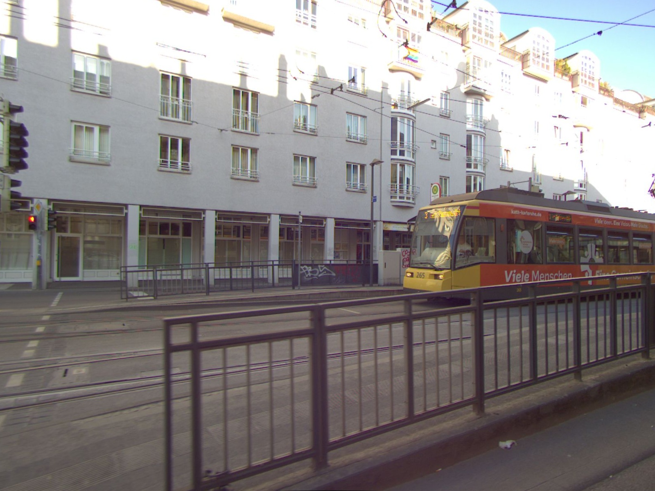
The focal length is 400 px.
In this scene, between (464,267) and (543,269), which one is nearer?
(464,267)

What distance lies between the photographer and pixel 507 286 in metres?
11.5

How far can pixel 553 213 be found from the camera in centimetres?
1273

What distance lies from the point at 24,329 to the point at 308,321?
614 cm

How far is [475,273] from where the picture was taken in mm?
11117

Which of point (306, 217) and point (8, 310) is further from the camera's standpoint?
point (306, 217)

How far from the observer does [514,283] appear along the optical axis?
1162 cm

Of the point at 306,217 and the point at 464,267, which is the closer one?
the point at 464,267

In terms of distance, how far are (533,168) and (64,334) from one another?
33.4 m

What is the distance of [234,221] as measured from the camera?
74.5 ft

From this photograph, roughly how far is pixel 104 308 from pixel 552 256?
14398 millimetres

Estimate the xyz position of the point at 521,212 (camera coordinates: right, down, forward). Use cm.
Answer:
(577, -95, 1192)

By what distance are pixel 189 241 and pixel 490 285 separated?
1588cm

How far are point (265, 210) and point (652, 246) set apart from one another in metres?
16.9

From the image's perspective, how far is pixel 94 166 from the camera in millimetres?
16987

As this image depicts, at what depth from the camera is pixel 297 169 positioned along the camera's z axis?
21.7 metres

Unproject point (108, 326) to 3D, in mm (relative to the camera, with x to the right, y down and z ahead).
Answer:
(-4893, 1735, 9052)

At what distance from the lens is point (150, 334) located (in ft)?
26.7

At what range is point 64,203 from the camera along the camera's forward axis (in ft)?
53.6

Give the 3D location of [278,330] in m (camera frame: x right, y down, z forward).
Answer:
(-1.03, 1.72, 8.50)

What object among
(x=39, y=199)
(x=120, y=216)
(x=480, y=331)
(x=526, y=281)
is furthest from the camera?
(x=120, y=216)

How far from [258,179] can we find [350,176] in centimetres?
582

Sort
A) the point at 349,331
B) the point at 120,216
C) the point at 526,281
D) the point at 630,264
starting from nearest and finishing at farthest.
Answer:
the point at 349,331 → the point at 526,281 → the point at 630,264 → the point at 120,216
